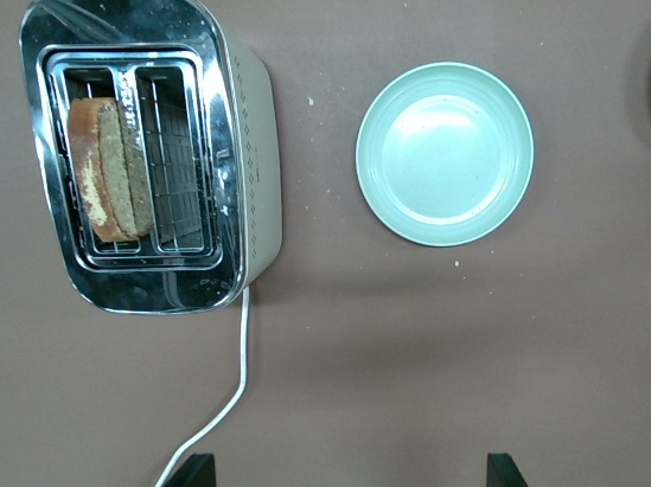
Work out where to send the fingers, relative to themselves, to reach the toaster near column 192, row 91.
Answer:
Left 5.2 inches, then up 7.6 inches, then forward 7.7 inches.
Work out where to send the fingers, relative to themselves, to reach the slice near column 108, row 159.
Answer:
Left 7.2 inches, then up 5.5 inches, then forward 6.6 inches.
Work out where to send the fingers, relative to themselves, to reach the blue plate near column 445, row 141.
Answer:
Right 3.2 inches, then up 7.8 inches, then forward 14.8 inches.
